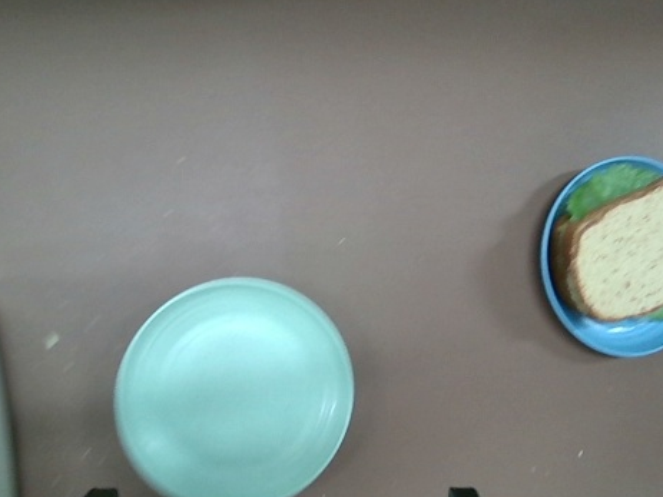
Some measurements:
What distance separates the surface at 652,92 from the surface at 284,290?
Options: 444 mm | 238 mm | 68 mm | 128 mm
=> 444 mm
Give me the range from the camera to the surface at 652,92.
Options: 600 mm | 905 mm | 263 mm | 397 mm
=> 600 mm
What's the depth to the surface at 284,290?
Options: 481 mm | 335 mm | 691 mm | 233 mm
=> 481 mm
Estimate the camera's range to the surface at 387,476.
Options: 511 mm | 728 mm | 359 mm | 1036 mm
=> 511 mm
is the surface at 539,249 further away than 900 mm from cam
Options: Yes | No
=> No
